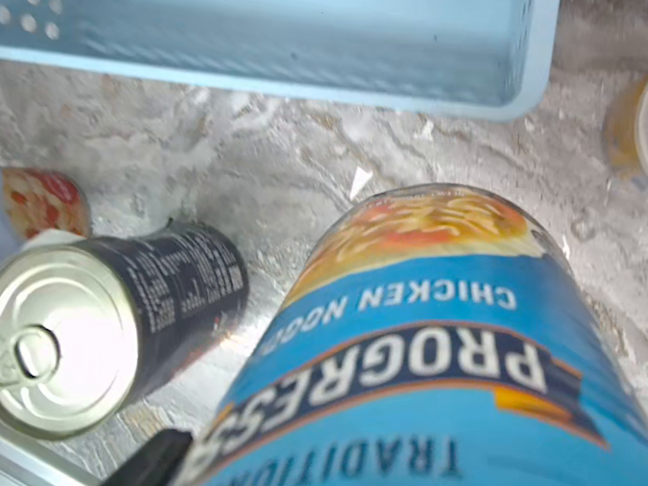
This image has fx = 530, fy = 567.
Which of these two is further from the camera: the blue-labelled can at pixel [410, 383], point [127, 305]?
Options: point [127, 305] | the blue-labelled can at pixel [410, 383]
Answer: point [127, 305]
Give an estimate of the distance between point [3, 126] and the blue-labelled can at pixel [410, 383].
Options: 140.9 cm | 74.2 cm | 39.0 cm
Answer: 39.0 cm
Estimate depth: point [382, 444].
Options: 3.5 cm | 6.1 cm
Answer: 6.1 cm
Let me know the depth of point [12, 260].
Options: 25.6 cm | 16.2 cm
Answer: 25.6 cm
Could you estimate how much farther point [115, 121] is from the camera than point [414, 132]?
Options: 5.7 cm | 23.2 cm | 11.5 cm | 2.8 cm
Answer: 5.7 cm
how far apart point [382, 444] and point [12, 260]
Options: 23.6 cm | 78.8 cm | 43.1 cm | 143.9 cm
Answer: 23.6 cm
